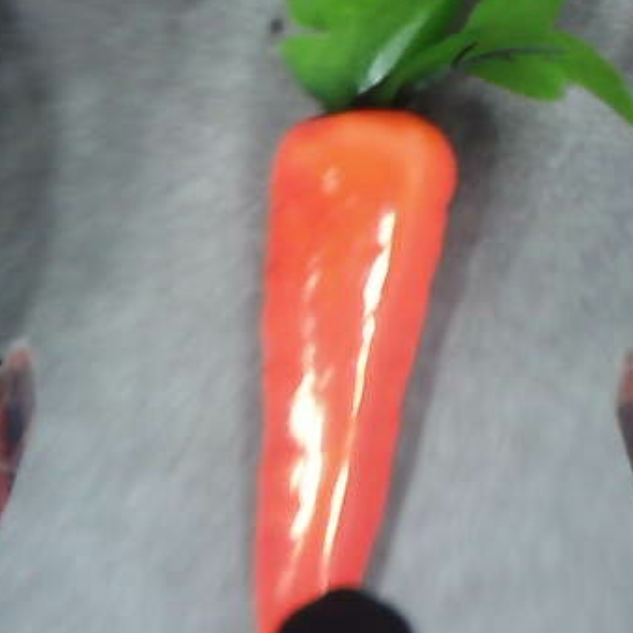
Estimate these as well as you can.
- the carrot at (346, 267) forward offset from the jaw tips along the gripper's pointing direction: 1.9 inches.
